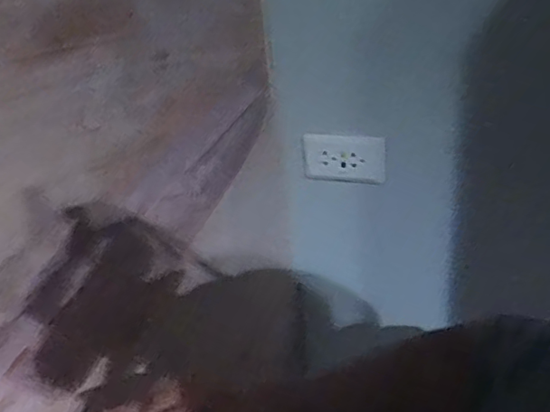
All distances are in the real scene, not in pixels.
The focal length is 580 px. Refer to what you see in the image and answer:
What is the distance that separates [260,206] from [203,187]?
0.878ft

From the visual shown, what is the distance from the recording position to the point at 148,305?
54.5cm

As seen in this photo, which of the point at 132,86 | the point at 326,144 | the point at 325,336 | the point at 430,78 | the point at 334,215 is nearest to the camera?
the point at 132,86

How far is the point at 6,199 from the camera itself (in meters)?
0.37

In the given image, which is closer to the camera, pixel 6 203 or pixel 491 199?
pixel 6 203

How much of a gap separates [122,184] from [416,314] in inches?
23.38

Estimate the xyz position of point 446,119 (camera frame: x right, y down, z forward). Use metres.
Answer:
(0.209, -0.105, 0.709)

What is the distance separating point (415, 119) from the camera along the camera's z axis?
2.345ft

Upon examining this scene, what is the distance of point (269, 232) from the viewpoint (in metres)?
0.91

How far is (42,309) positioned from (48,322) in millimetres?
12

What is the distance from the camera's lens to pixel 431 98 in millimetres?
680

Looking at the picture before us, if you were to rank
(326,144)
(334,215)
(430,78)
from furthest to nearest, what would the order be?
(334,215) → (326,144) → (430,78)

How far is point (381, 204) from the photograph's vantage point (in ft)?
2.75

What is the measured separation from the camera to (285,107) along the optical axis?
76.8 cm

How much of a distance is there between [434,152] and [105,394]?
1.620 ft

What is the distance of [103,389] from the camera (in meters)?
0.49

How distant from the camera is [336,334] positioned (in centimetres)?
96.3

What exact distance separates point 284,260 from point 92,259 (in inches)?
19.47

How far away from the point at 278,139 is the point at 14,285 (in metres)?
0.48

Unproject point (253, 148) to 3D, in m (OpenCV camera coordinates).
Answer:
(-0.030, -0.082, 0.833)

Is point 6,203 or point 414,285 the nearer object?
point 6,203

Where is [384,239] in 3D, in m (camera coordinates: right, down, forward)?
(0.165, 0.051, 0.877)

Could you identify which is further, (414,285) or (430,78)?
(414,285)
